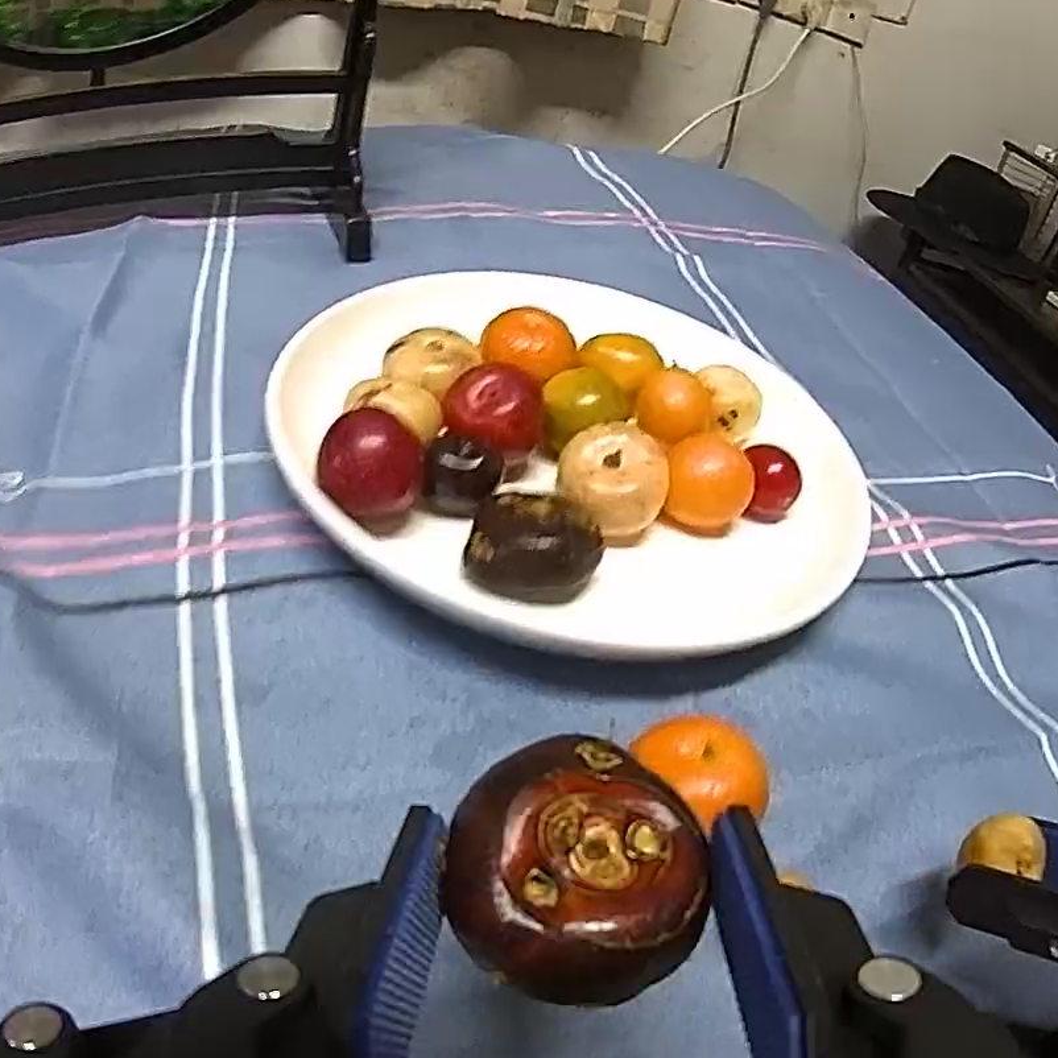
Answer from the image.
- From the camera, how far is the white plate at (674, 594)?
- Roughly 30.7 cm.
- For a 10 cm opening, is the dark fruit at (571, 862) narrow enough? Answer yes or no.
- Yes
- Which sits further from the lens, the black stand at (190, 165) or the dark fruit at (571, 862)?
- The more distant is the black stand.
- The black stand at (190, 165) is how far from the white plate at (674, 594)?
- approx 42.3 cm
